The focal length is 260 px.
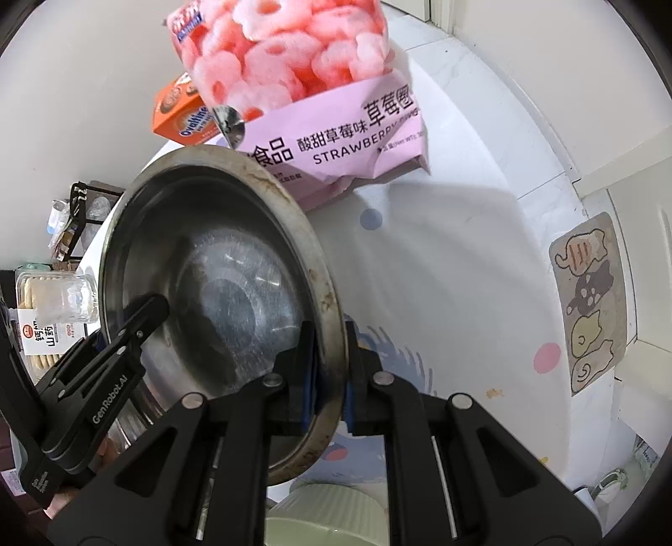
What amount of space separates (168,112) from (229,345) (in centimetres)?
19.1

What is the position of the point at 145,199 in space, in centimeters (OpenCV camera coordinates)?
(-11.1, -4.0, 12.9)

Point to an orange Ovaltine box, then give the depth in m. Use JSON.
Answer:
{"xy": [181, 114], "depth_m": 0.159}

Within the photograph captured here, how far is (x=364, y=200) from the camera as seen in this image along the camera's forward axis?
16.6 cm

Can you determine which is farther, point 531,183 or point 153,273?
point 531,183

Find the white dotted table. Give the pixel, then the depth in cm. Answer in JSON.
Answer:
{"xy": [441, 261], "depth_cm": 15.1}

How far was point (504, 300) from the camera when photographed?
0.138 metres

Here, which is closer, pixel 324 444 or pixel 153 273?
pixel 324 444

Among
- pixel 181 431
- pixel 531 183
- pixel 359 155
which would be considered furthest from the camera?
pixel 531 183

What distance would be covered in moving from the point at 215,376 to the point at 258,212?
12.7 cm

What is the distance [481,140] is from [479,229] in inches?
2.54

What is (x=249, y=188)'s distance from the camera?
9.9 centimetres

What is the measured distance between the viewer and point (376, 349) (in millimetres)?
164

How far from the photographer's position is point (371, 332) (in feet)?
0.541

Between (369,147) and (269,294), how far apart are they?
0.325 feet

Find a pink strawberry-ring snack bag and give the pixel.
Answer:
(319, 105)

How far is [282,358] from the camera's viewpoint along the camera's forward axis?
0.094 meters

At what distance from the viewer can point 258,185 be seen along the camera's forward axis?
96 millimetres

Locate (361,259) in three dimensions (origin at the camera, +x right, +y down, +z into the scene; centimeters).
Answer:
(2.4, -0.3, 16.7)

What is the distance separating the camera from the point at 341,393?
87 mm
